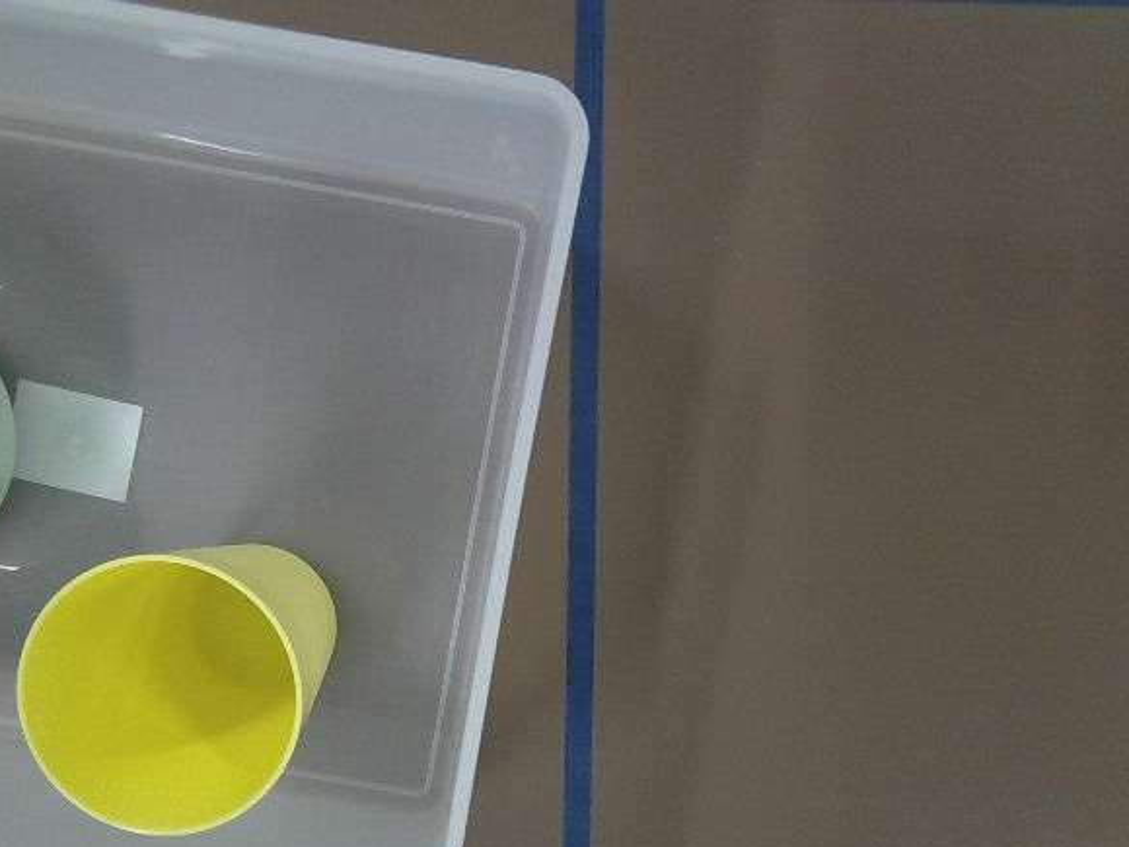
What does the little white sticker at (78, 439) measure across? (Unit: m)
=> About 0.042 m
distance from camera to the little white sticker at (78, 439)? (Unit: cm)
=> About 32.0 cm
